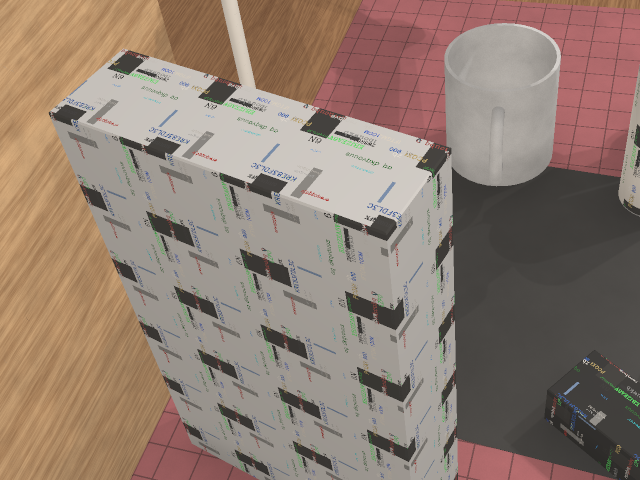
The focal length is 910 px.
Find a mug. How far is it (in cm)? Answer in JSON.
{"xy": [501, 109], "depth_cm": 70.2}
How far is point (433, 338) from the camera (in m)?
0.430
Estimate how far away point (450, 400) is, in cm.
49.2
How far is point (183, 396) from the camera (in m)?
0.576
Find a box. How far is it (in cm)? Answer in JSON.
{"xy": [277, 269], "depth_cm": 40.1}
